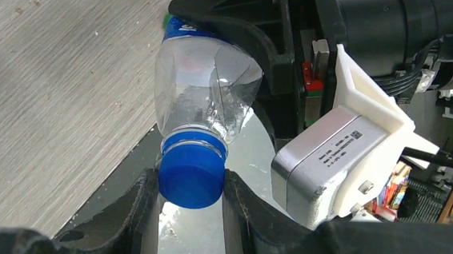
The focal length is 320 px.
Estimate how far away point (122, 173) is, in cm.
38.6
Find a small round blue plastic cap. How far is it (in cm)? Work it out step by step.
Pixel: (191, 172)
Opposite edges: (158, 176), (224, 176)
Size in pixels = 224 − 158 = 66 px
Real size ≈ 2.7 cm
Distance = focal length × real size / size in pixels = 320 × 2.7 / 66 = 13.1 cm
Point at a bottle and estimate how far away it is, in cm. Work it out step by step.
Pixel: (207, 79)
Opposite edges: (155, 104), (237, 133)
Size in pixels = √((237 − 155)² + (133 − 104)²) = 87 px
Real size ≈ 4.8 cm
Distance = focal length × real size / size in pixels = 320 × 4.8 / 87 = 17.7 cm
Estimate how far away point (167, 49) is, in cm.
18.3
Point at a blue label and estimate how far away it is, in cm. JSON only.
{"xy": [177, 29], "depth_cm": 20.4}
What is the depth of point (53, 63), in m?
0.30
